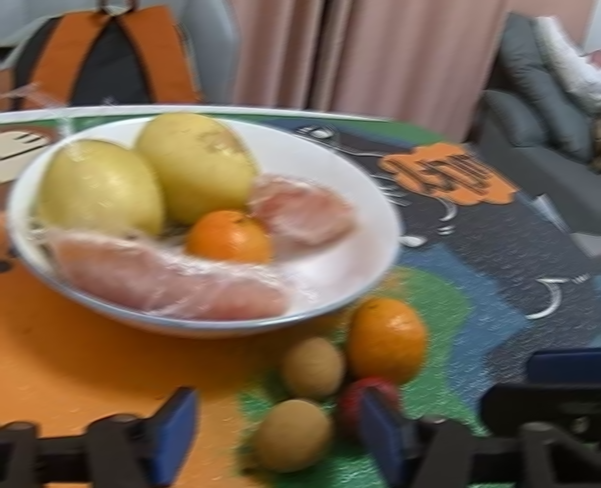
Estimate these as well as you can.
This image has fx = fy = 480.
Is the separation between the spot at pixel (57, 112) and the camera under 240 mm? nope
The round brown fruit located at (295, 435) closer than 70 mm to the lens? nope
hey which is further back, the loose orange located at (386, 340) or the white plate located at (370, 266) the white plate
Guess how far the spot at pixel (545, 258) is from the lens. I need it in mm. approximately 344 mm
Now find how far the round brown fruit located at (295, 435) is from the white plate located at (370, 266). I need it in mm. approximately 93 mm
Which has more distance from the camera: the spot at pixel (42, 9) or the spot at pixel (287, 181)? the spot at pixel (42, 9)
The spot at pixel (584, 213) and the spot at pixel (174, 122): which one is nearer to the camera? the spot at pixel (174, 122)
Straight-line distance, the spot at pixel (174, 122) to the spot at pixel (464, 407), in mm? approximately 206 mm
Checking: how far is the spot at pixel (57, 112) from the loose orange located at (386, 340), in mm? approximately 379 mm
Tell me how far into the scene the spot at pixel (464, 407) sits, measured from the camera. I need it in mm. approximately 205 mm
